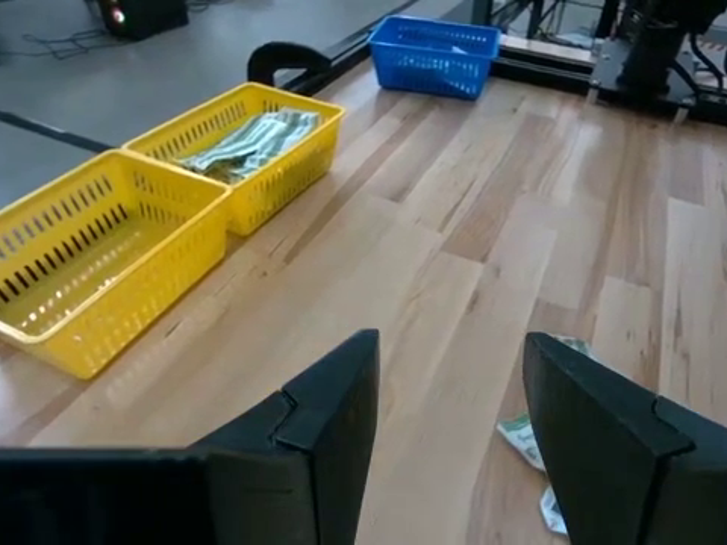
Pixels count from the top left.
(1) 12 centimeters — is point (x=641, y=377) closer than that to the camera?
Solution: Nope.
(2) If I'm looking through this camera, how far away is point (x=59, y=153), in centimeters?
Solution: About 218.4 centimeters.
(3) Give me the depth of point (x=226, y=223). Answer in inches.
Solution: About 15.3 inches.
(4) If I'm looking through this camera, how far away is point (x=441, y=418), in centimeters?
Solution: About 27.7 centimeters.
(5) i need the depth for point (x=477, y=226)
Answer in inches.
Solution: About 16.3 inches.
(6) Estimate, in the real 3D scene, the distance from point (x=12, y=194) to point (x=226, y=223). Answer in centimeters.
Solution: About 199.0 centimeters.
